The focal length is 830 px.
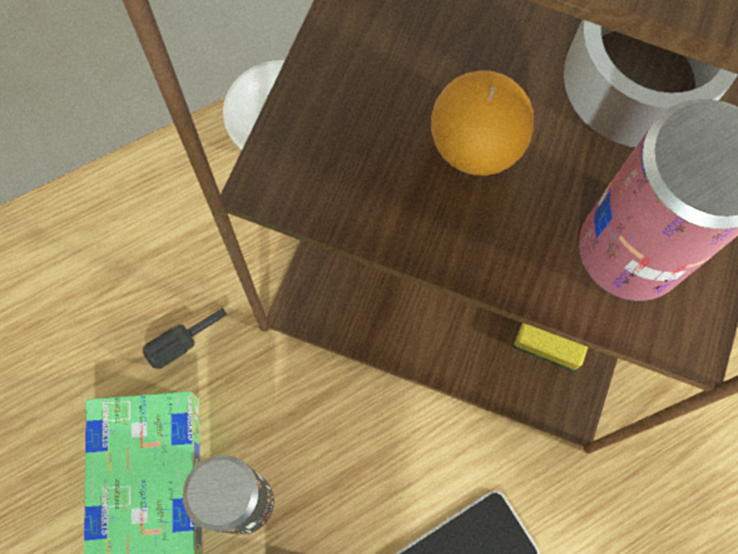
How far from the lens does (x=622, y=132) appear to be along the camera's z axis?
0.503 metres

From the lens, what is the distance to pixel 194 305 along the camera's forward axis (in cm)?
76.8

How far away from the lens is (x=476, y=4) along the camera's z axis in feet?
1.785

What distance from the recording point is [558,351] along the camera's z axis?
28.53 inches

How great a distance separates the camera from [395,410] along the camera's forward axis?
2.430 ft

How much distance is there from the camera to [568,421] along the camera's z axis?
0.731 meters

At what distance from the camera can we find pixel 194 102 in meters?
1.675

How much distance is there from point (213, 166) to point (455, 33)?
0.347 metres

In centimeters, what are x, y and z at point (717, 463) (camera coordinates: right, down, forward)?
(31.4, 16.8, 73.0)

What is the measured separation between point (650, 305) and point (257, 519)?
1.121 ft

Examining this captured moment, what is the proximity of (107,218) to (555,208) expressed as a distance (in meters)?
0.463

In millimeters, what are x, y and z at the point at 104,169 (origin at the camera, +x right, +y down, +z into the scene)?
(-252, -102, 809)

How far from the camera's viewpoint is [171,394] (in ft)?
2.304
